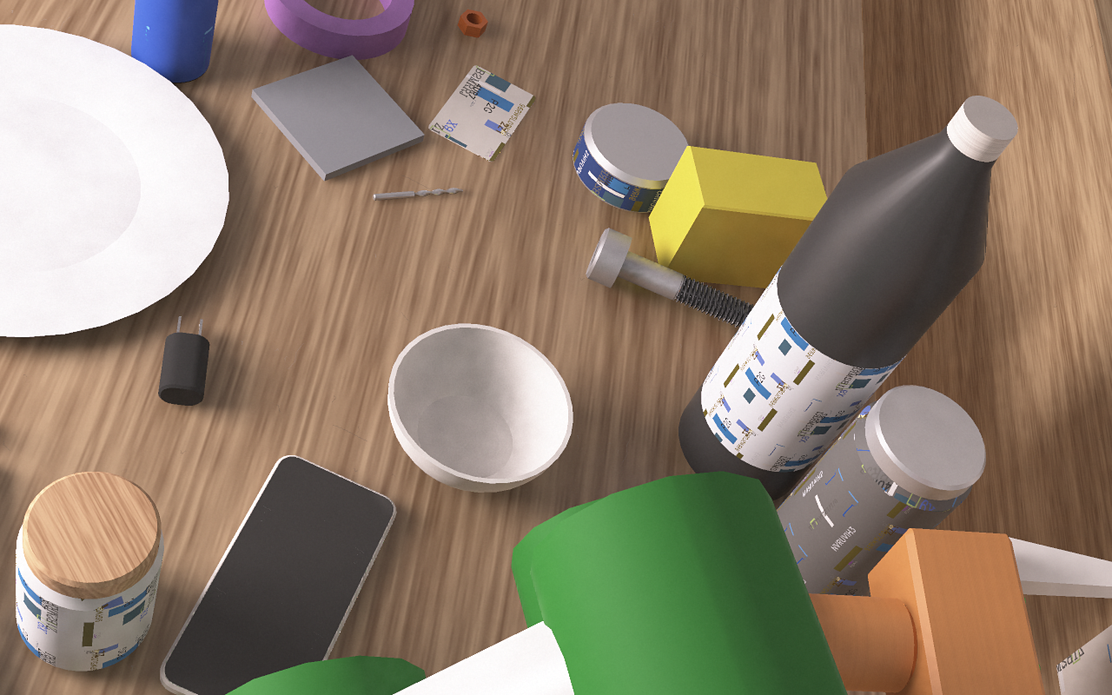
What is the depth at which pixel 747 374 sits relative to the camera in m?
0.824

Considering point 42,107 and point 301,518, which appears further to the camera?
point 42,107

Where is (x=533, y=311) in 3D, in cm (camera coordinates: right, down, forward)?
(-1.5, -2.4, 93.5)

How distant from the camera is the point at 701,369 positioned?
3.115 ft

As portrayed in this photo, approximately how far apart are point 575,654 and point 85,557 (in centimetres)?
28.4

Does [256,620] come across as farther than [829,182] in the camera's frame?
No

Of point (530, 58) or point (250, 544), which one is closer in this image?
point (250, 544)

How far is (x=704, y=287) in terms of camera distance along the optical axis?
3.143 feet

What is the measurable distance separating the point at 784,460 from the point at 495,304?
21.9cm

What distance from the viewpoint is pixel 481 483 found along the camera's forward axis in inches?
31.07

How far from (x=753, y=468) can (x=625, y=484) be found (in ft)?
0.266

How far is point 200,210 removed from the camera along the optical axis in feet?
2.897

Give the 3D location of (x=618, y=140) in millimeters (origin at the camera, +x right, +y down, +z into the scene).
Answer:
(45, -151, 1008)

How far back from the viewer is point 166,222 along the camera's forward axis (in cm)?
87.2

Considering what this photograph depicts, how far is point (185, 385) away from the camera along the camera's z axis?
2.612 feet

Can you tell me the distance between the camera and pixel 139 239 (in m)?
0.861

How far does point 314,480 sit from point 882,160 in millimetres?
364

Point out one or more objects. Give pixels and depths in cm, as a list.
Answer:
- plug (184, 367): 80.3 cm
- tile (337, 116): 97.6 cm
